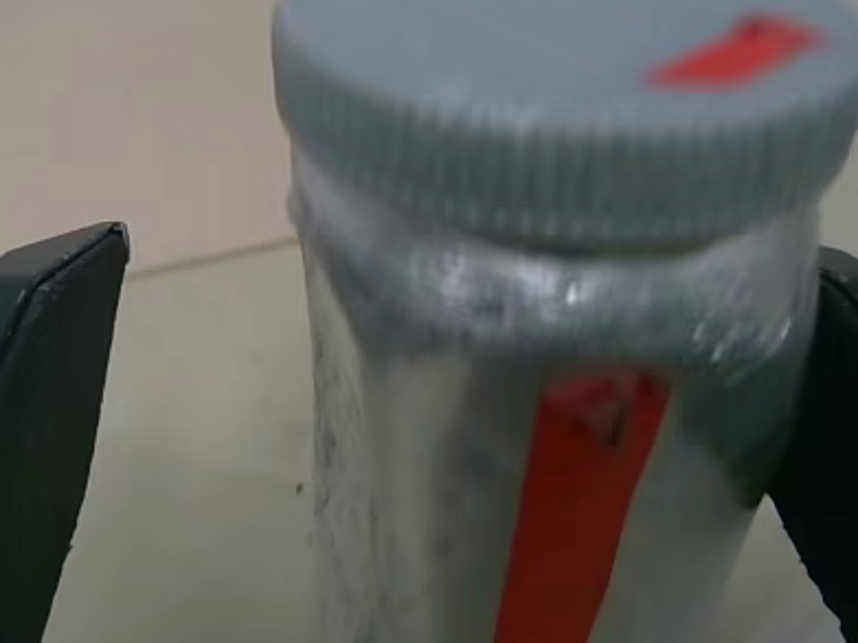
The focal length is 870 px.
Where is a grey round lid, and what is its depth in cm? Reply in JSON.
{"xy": [510, 77], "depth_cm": 5.6}
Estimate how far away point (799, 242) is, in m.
0.07
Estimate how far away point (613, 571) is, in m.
0.07
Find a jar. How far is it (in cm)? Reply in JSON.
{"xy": [685, 84], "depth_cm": 5.7}
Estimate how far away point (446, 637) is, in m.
0.08
